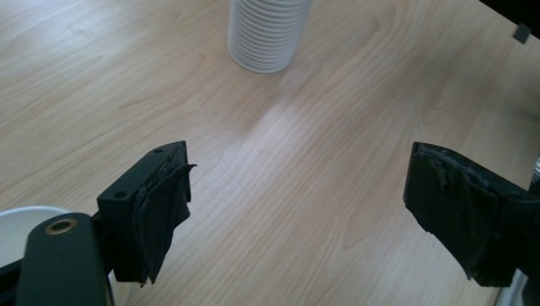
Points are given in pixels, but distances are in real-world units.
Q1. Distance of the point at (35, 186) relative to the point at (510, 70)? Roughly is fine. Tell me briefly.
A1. About 55 centimetres apart.

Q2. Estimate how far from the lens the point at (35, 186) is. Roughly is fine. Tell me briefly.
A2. Maybe 20 centimetres.

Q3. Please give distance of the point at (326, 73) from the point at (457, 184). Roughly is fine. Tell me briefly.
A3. Approximately 25 centimetres.

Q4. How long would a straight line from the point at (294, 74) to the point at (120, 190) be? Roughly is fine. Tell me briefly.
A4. Just about 26 centimetres.

